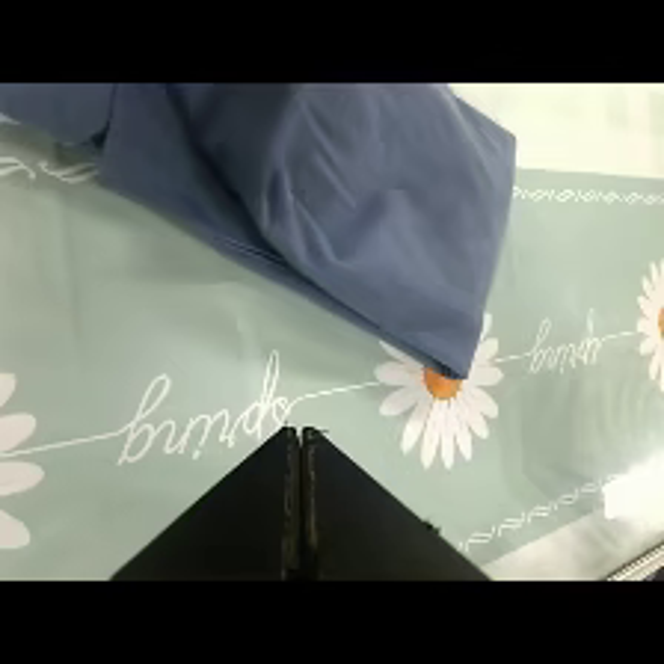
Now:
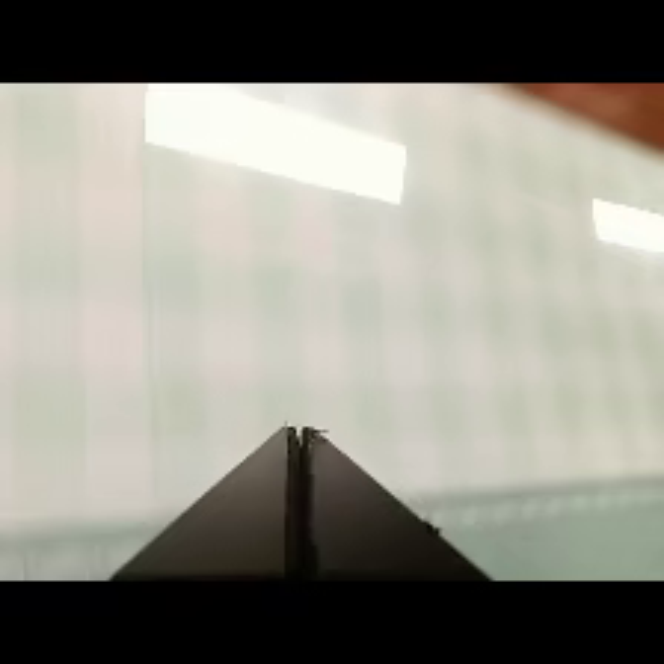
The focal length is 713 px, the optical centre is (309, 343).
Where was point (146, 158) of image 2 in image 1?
out of view
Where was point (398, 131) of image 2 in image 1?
out of view
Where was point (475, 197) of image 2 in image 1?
out of view
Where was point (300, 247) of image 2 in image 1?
out of view
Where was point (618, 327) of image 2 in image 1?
out of view
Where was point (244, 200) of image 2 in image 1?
out of view
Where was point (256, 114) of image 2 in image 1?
out of view
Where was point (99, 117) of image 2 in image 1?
out of view
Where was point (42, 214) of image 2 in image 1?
out of view
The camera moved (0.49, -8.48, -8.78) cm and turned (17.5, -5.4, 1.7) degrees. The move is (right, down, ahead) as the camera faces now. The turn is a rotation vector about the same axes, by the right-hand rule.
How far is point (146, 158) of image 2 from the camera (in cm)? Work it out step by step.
Match in image 1: out of view, so can't triangulate
Estimated depth ~ 46.1 cm
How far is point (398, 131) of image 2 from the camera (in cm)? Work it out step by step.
Match in image 1: out of view, so can't triangulate
Estimated depth ~ 61.5 cm
